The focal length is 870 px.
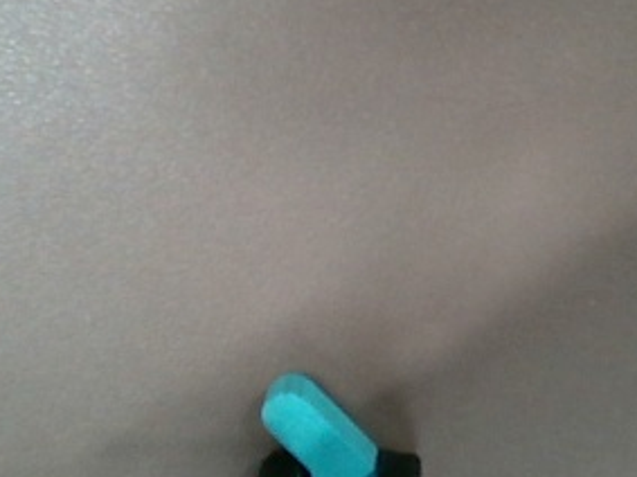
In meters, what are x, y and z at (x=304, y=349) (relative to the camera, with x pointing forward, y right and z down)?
(0.155, -0.002, 0.019)

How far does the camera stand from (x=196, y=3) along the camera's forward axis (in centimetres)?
14.0

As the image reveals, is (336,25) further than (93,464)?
No

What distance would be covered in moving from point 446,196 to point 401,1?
3.3 cm

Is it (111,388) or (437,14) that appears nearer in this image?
(437,14)

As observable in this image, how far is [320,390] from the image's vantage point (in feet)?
0.515

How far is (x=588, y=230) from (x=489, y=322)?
0.077ft

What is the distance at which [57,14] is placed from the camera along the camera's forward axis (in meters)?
0.142

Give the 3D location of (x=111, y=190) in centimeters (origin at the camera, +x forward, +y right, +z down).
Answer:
(15.0, -3.4, -0.8)

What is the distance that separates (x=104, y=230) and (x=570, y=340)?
83mm

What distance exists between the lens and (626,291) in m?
0.147

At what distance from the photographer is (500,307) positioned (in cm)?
15.0

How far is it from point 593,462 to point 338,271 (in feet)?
0.192

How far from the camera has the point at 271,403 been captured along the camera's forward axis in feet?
0.502

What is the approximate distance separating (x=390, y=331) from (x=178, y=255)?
0.039m

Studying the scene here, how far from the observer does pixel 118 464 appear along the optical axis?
165mm

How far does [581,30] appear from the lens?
5.31 inches

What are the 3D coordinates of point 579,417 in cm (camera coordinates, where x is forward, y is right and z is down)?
(15.4, 4.7, 3.2)

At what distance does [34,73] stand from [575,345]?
0.102 metres

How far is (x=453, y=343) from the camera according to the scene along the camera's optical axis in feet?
0.500
